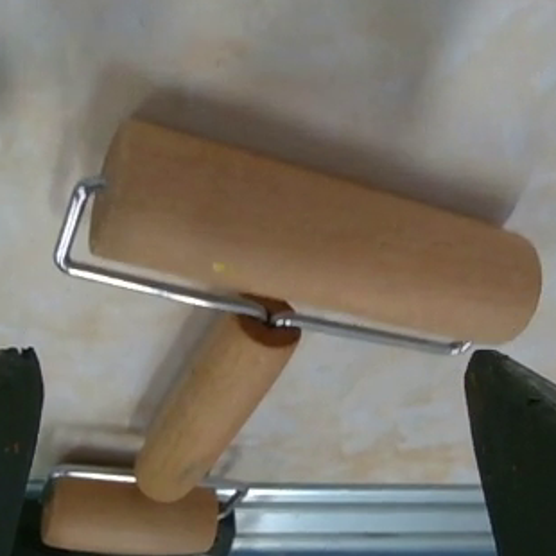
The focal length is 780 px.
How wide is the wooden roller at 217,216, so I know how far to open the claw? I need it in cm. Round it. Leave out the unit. 3
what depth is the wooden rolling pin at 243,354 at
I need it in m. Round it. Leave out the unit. 0.20
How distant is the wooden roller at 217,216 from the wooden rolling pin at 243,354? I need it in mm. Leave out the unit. 53
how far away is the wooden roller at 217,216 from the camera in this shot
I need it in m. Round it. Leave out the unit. 0.16
